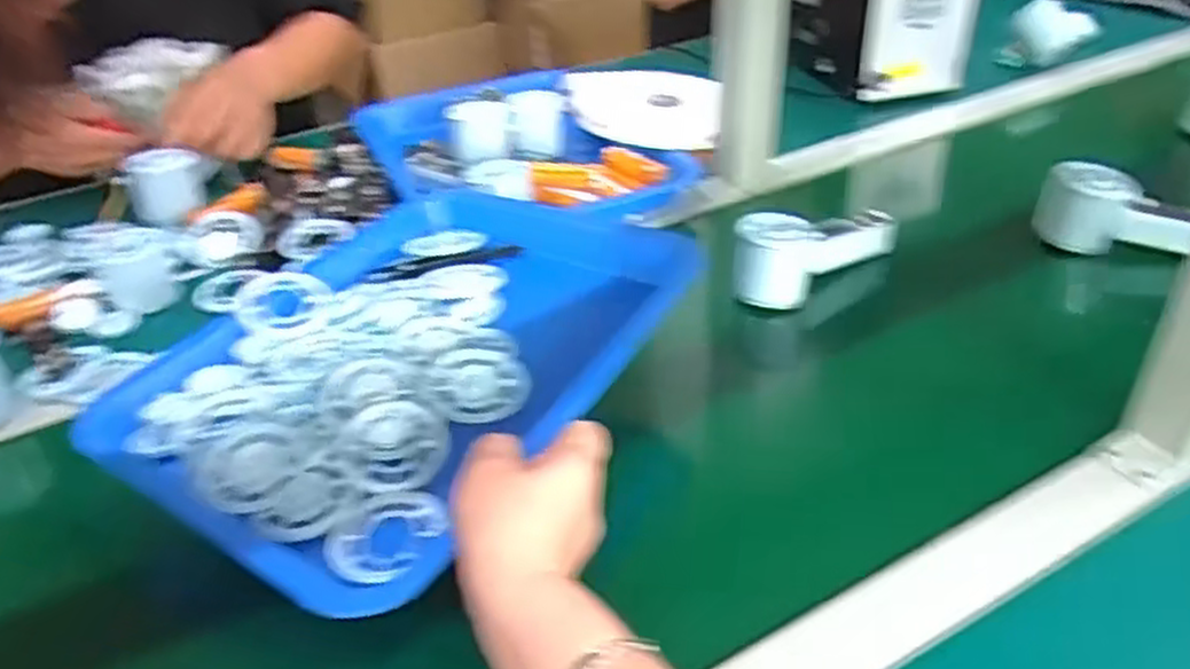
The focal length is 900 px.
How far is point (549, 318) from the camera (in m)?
0.544
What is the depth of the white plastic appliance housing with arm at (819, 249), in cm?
72.7
